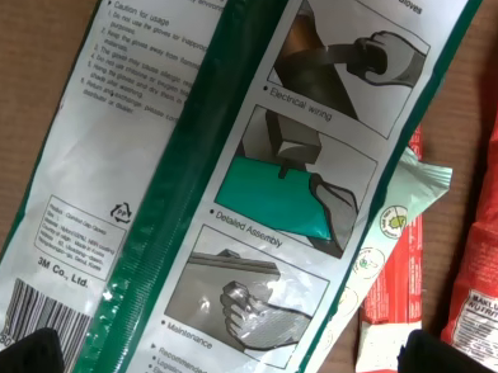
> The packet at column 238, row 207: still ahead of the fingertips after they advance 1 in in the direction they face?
yes
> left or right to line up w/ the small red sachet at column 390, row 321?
right
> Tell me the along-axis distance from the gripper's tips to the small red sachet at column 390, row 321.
7.2 cm
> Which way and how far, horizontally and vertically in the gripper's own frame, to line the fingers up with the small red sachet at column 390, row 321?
right: 7.3 cm, then down: 5.4 cm
